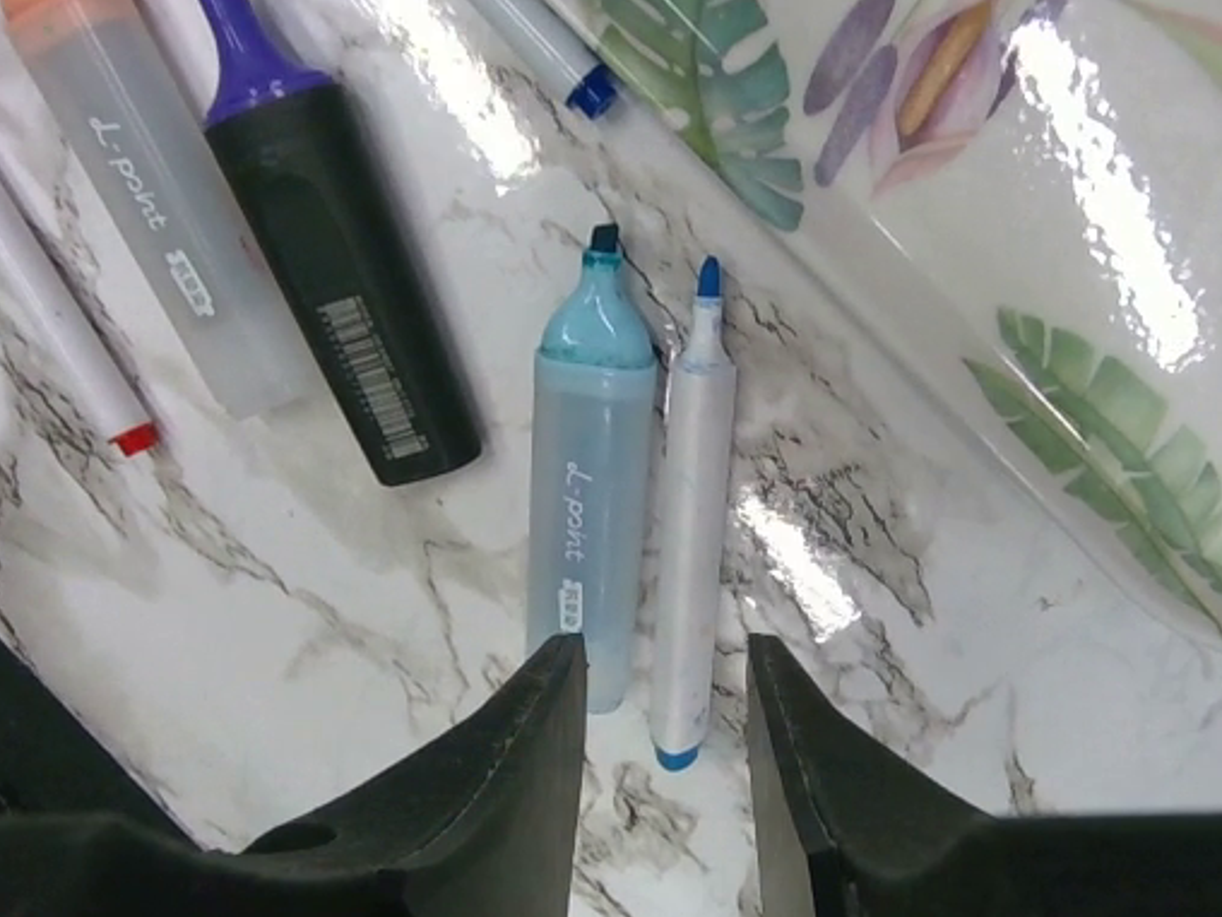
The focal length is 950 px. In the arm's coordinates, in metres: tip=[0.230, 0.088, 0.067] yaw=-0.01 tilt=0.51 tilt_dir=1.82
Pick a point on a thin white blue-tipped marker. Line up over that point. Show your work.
Thin white blue-tipped marker: at (686, 518)
Spot straight below the gripper: (708, 533)
Offset right in the image ~ -0.005 m
Offset up in the image ~ 0.003 m
Image right, in the arm's axes = (cos(yaw), sin(yaw)) = (cos(-0.01), sin(-0.01)) = (1.000, -0.010)
Image up, in the arm's axes = (-sin(yaw), cos(yaw)) = (0.010, 1.000)
Move = offset right * image right + offset up * image up = -0.005 * (1.000, -0.010) + 0.003 * (0.010, 1.000) = (-0.005, 0.003) m
Target = tip + move = (0.230, 0.088) + (-0.005, 0.003) = (0.225, 0.091) m
Length of the move = sqrt((-0.005)**2 + 0.003**2) = 0.006 m
Lined up to begin with (within 0.02 m)? 0.006 < 0.02, so yes
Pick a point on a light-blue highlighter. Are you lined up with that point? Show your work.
Light-blue highlighter: at (585, 468)
Spot straight below the gripper: (708, 533)
Offset right in the image ~ -0.023 m
Offset up in the image ~ 0.017 m
Image right, in the arm's axes = (cos(yaw), sin(yaw)) = (cos(-0.01), sin(-0.01)) = (1.000, -0.010)
Image up, in the arm's axes = (-sin(yaw), cos(yaw)) = (0.010, 1.000)
Move = offset right * image right + offset up * image up = -0.023 * (1.000, -0.010) + 0.017 * (0.010, 1.000) = (-0.023, 0.017) m
Target = tip + move = (0.230, 0.088) + (-0.023, 0.017) = (0.207, 0.105) m
Length of the move = sqrt((-0.023)**2 + 0.017**2) = 0.029 m
Lined up (within 0.02 m)? 0.029 >= 0.02, so no
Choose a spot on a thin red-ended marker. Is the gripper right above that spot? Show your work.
Thin red-ended marker: at (34, 263)
Spot straight below the gripper: (708, 533)
Offset right in the image ~ -0.141 m
Offset up in the image ~ 0.055 m
Image right, in the arm's axes = (cos(yaw), sin(yaw)) = (cos(-0.01), sin(-0.01)) = (1.000, -0.010)
Image up, in the arm's axes = (-sin(yaw), cos(yaw)) = (0.010, 1.000)
Move = offset right * image right + offset up * image up = -0.141 * (1.000, -0.010) + 0.055 * (0.010, 1.000) = (-0.140, 0.056) m
Target = tip + move = (0.230, 0.088) + (-0.140, 0.056) = (0.090, 0.144) m
Length of the move = sqrt((-0.140)**2 + 0.056**2) = 0.151 m
Lined up (within 0.02 m)? 0.151 >= 0.02, so no
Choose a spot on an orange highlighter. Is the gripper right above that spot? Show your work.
Orange highlighter: at (133, 143)
Spot straight below the gripper: (708, 533)
Offset right in the image ~ -0.105 m
Offset up in the image ~ 0.077 m
Image right, in the arm's axes = (cos(yaw), sin(yaw)) = (cos(-0.01), sin(-0.01)) = (1.000, -0.010)
Image up, in the arm's axes = (-sin(yaw), cos(yaw)) = (0.010, 1.000)
Move = offset right * image right + offset up * image up = -0.105 * (1.000, -0.010) + 0.077 * (0.010, 1.000) = (-0.104, 0.078) m
Target = tip + move = (0.230, 0.088) + (-0.104, 0.078) = (0.126, 0.166) m
Length of the move = sqrt((-0.104)**2 + 0.078**2) = 0.130 m
Lined up (within 0.02 m)? 0.130 >= 0.02, so no
